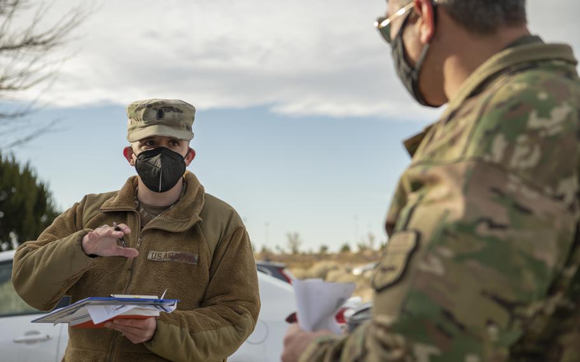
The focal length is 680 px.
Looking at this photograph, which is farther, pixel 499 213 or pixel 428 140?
pixel 428 140

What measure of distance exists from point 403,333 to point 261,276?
4.30 meters

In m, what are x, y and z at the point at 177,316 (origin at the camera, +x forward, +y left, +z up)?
(3.08, 0.51, -0.61)

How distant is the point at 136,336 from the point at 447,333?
6.36 feet

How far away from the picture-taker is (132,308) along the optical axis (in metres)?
2.71

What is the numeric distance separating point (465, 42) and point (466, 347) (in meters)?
0.74

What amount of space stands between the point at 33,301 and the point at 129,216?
59 cm

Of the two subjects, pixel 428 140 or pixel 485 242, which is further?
pixel 428 140

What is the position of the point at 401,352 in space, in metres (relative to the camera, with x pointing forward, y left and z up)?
(1.34, -0.22, -0.34)

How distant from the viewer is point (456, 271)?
1309 mm

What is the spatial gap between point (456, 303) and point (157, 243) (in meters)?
2.16

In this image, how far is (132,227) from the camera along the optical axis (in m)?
3.30

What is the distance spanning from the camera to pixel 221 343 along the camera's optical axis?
316 cm

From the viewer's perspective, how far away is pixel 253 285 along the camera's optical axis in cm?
331

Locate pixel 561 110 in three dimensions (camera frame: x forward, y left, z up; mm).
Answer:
(1386, -555, 144)

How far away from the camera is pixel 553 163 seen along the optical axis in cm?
135

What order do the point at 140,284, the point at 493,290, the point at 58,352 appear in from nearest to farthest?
the point at 493,290
the point at 140,284
the point at 58,352

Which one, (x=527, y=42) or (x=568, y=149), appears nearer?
(x=568, y=149)

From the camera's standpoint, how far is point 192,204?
11.2ft

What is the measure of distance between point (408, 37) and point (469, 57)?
0.70 feet

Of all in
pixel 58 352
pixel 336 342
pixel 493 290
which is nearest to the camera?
pixel 493 290

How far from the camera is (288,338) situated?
1.76 meters

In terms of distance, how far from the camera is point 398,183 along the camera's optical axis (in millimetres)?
1538
